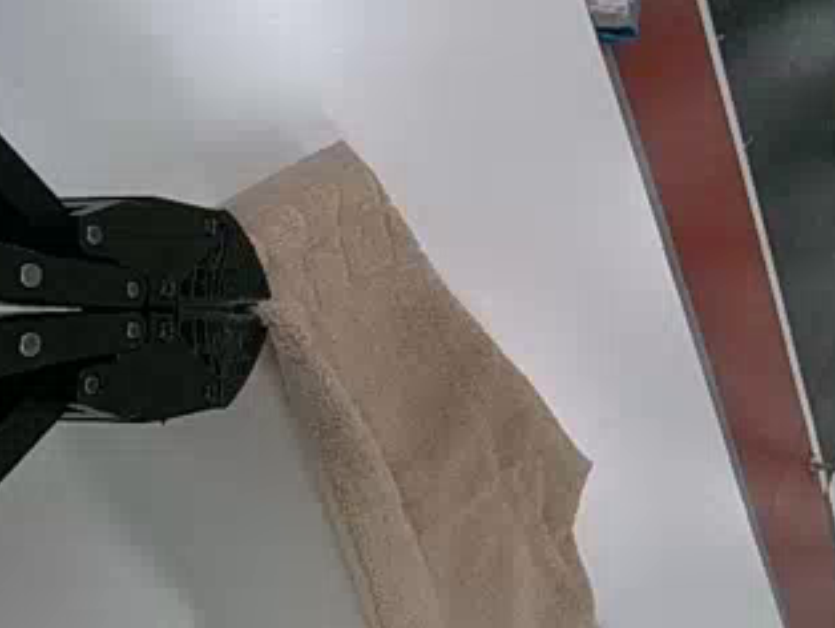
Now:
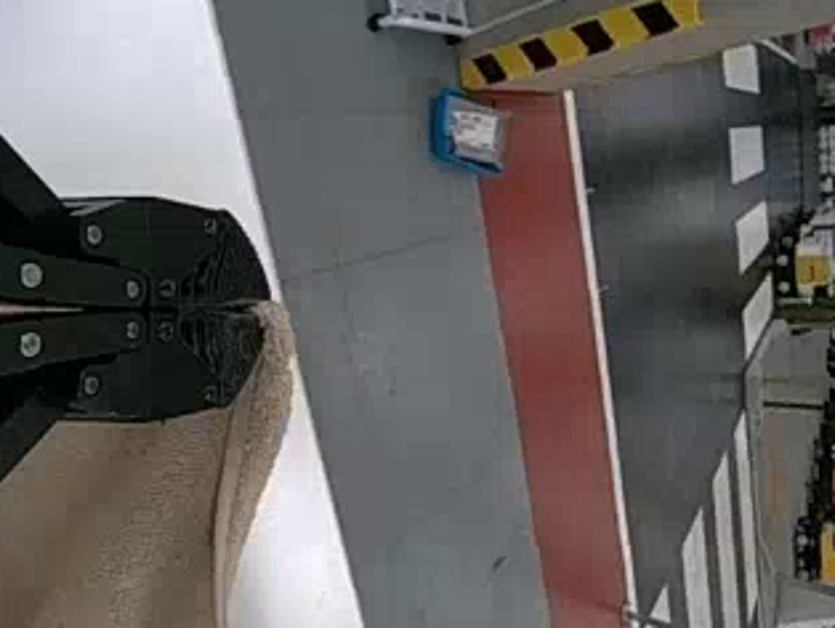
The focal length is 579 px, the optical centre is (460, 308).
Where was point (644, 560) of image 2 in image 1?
[824, 414]
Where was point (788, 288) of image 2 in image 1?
out of view
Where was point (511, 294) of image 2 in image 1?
[662, 163]
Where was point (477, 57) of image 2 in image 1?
out of view
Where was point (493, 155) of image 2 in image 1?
[629, 19]
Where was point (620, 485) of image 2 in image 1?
[791, 342]
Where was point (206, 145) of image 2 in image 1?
[565, 19]
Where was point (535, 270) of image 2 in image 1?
[681, 134]
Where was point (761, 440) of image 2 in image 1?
out of view
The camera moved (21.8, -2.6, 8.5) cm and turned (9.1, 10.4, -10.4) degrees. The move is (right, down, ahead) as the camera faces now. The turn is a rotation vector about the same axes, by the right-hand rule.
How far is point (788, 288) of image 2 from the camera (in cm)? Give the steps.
Match in image 1: out of view, so can't triangulate
Depth ≈ 803.0 cm
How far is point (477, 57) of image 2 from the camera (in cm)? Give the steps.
Match in image 1: out of view, so can't triangulate
Depth ≈ 197.7 cm
